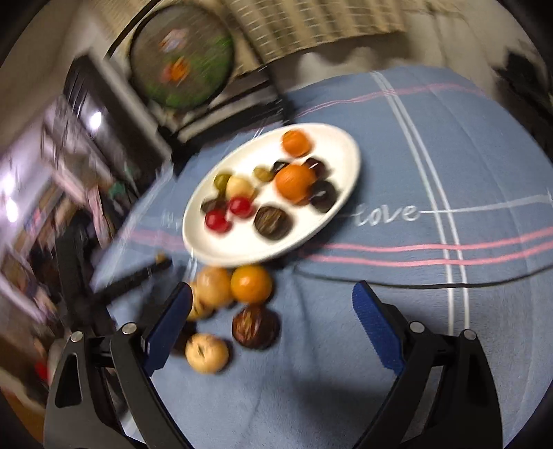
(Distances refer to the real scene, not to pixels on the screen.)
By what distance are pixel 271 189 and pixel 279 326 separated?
7.11 inches

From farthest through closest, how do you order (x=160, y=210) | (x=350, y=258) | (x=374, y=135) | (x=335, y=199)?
1. (x=160, y=210)
2. (x=374, y=135)
3. (x=335, y=199)
4. (x=350, y=258)

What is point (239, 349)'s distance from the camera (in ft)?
0.56

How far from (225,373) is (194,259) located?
16.7 centimetres

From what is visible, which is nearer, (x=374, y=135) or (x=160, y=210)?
(x=374, y=135)

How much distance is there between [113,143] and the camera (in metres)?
1.25

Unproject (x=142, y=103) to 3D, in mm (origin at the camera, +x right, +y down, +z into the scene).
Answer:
(-360, -335, 426)

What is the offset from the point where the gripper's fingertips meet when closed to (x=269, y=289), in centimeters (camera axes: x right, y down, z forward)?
(-0.6, 2.0, 5.5)

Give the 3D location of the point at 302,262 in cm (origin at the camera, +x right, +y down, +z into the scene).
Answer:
(2.8, 3.5, 20.2)

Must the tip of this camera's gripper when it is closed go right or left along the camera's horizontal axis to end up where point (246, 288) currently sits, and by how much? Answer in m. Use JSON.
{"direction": "left", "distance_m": 0.025}

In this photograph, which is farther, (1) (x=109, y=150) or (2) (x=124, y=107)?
(1) (x=109, y=150)

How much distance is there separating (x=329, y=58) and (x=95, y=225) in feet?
8.00

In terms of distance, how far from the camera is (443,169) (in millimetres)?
170

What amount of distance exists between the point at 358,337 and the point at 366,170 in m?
0.18

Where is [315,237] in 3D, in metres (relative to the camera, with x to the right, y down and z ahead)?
(0.042, 0.012, 0.213)

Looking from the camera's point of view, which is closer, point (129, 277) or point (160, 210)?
point (129, 277)

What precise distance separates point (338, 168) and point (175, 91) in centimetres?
44.6

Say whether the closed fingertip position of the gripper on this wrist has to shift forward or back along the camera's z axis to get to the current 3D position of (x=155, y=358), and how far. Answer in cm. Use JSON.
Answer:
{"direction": "back", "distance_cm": 6.6}

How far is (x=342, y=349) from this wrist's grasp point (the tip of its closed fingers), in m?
0.07

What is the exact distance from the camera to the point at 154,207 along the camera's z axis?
18.29 inches

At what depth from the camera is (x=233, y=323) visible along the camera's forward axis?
0.17 meters

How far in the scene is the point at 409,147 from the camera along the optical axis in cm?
21.2

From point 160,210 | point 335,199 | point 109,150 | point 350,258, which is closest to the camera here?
point 350,258

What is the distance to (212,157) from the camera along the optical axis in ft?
1.57

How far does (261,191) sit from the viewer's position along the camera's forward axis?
29.5cm

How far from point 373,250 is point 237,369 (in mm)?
162

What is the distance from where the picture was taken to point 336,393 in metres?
0.11
